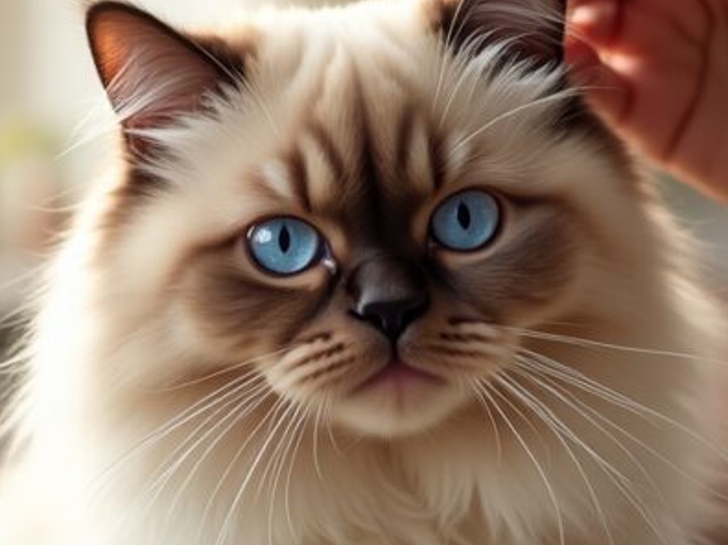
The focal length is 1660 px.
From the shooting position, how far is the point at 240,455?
3.88ft

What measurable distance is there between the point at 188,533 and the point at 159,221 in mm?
231

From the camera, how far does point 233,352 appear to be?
1165 mm

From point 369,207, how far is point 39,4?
2821 mm

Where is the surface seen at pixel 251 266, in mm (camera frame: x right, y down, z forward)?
(-80, -5, 1177)

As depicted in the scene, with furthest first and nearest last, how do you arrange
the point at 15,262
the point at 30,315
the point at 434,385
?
the point at 15,262
the point at 30,315
the point at 434,385

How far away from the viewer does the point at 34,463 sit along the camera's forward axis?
1367 mm

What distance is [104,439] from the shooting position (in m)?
1.21

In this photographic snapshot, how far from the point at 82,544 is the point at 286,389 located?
0.23 metres

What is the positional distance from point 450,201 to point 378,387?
150 mm

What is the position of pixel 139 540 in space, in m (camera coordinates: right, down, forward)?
(-0.16, 0.19, 1.18)

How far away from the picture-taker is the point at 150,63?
1.21 metres

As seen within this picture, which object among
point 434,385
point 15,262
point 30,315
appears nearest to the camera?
point 434,385

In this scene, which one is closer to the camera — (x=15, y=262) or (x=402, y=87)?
(x=402, y=87)

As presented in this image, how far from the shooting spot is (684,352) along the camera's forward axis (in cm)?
125

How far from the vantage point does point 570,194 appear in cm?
121

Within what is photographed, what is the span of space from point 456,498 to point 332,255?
0.20m

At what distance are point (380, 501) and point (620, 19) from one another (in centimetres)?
52

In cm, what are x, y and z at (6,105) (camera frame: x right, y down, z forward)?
(-84, -39, 385)

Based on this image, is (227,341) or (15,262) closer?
(227,341)

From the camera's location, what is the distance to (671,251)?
1.33 metres

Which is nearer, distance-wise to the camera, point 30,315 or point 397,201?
point 397,201

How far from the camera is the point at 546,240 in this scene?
1.18 metres
